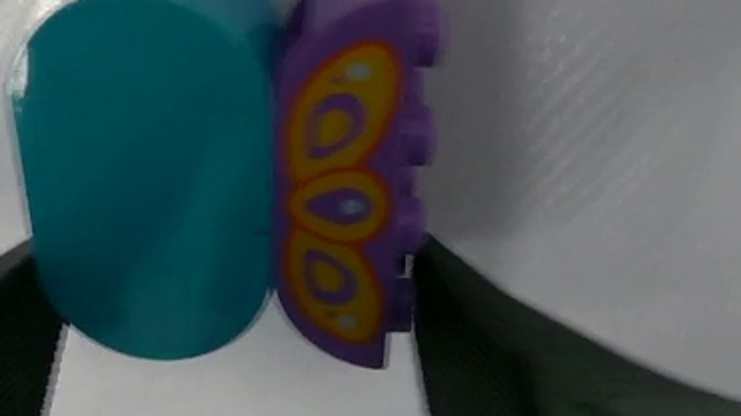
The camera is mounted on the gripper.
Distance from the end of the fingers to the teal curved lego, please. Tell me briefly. Close to 4.8 centimeters.
